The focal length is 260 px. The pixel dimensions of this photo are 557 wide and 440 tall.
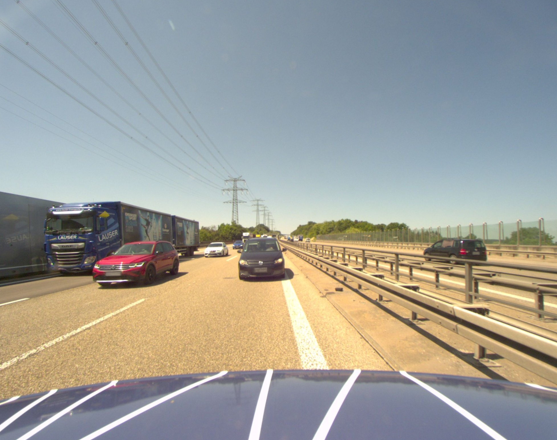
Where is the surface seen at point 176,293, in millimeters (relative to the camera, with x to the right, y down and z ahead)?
(-3293, 2368, 8042)

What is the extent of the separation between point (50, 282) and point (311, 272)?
11619 mm

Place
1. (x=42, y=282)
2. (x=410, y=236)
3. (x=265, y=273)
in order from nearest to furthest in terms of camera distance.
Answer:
1. (x=265, y=273)
2. (x=42, y=282)
3. (x=410, y=236)

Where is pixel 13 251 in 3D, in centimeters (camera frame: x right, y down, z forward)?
(-1251, 147, 1167)

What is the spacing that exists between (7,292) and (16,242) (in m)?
4.39

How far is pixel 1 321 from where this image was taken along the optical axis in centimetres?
546

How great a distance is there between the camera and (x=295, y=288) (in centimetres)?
837

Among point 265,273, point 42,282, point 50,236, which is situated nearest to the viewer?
point 265,273

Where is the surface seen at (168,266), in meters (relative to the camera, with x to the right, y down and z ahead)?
(-4.80, 2.02, 10.87)

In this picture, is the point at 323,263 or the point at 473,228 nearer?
the point at 323,263

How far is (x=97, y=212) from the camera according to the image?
498 inches

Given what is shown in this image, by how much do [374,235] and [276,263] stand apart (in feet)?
185

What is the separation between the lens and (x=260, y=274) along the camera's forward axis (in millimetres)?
9000

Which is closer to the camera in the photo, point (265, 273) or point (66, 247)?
point (265, 273)

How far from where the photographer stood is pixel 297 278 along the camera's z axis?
10375 mm

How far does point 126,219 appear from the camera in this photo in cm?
1509

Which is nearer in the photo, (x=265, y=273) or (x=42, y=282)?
(x=265, y=273)

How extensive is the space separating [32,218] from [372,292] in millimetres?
16493

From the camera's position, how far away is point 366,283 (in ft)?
17.1

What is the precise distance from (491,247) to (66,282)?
20.8 m

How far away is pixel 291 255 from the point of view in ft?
74.6

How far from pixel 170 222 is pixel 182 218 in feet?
8.92

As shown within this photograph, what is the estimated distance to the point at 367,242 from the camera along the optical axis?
65495 millimetres
